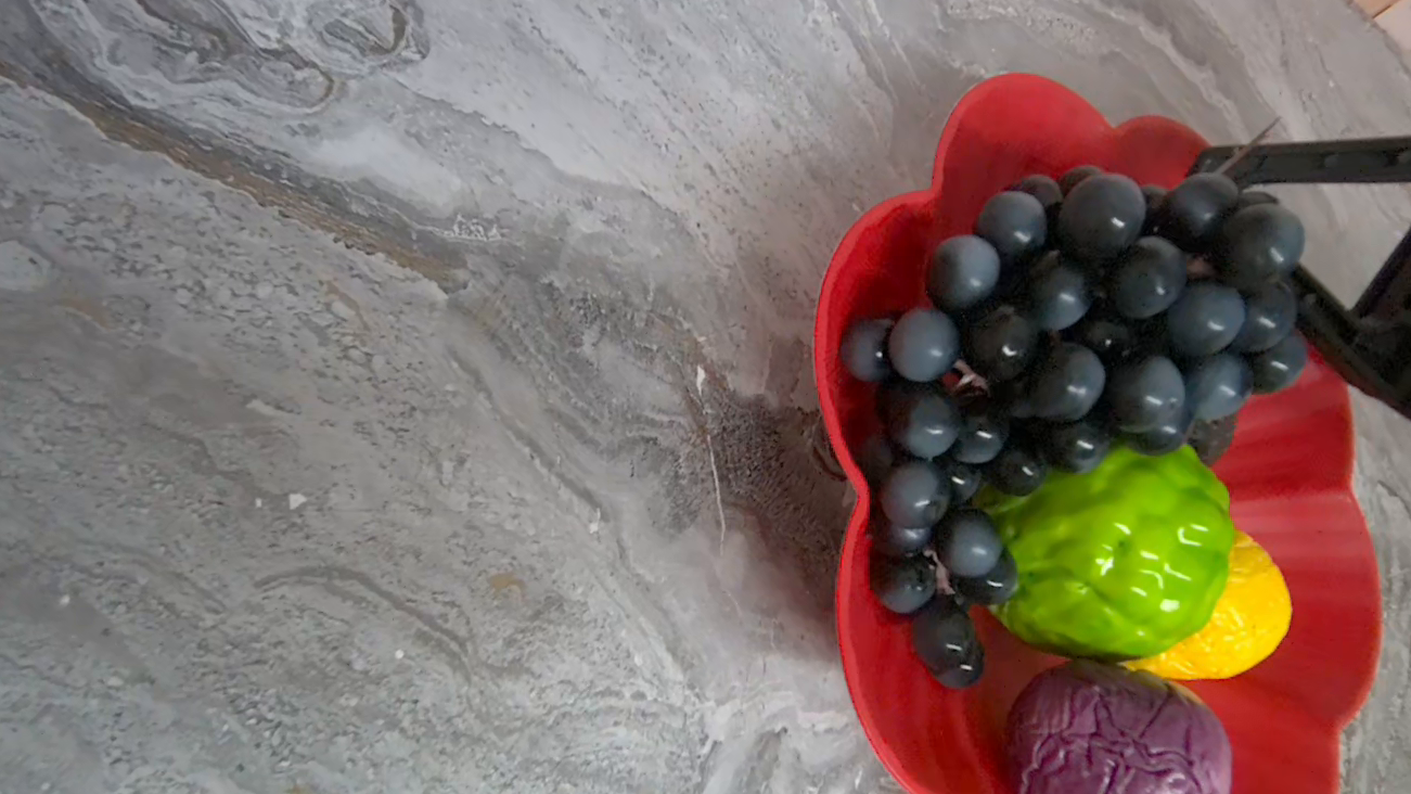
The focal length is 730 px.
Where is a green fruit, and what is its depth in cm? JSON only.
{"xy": [1117, 542], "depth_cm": 19.4}
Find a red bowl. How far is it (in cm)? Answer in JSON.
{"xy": [1024, 127], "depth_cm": 22.8}
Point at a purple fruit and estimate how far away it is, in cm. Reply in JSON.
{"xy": [1117, 751], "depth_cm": 18.9}
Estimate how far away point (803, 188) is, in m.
0.25
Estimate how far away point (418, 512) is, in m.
0.18
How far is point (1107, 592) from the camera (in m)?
0.20
